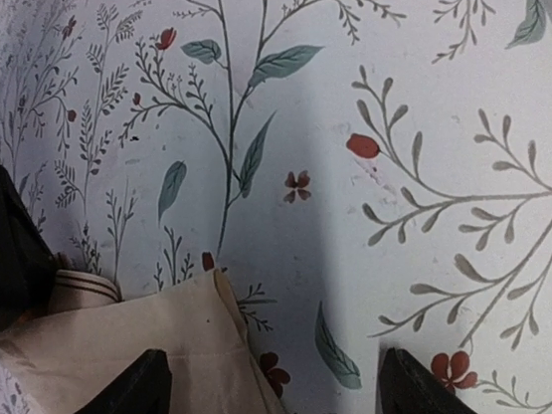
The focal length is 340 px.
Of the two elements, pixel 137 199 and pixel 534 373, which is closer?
pixel 534 373

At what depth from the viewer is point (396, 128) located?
100 mm

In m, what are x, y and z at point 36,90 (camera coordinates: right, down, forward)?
(-0.180, -0.086, 0.200)

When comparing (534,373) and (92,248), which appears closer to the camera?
(534,373)

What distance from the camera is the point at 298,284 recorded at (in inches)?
4.35

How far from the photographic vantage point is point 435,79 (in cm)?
9.5

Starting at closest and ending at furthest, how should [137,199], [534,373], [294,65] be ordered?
[534,373]
[294,65]
[137,199]

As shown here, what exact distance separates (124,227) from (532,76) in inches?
6.79

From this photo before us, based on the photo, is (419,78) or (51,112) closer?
(419,78)

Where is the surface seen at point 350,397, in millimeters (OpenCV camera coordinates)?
(25, 64, 101)

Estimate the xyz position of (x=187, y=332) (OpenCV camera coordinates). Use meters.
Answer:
(-0.033, 0.048, 0.120)

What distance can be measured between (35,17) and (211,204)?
280 mm

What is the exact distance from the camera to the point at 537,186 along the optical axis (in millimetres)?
81

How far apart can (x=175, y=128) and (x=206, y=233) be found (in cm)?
4.6

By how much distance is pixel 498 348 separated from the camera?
0.083 metres

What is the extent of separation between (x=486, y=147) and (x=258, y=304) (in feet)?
0.300

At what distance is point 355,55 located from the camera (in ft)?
0.348

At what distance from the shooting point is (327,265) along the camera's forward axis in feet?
0.351

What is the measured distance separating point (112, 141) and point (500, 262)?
0.557 feet

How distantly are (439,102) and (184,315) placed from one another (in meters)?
0.116

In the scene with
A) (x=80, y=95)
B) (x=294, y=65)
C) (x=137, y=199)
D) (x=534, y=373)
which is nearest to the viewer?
(x=534, y=373)

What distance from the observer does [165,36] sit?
0.143m

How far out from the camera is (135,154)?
145 millimetres
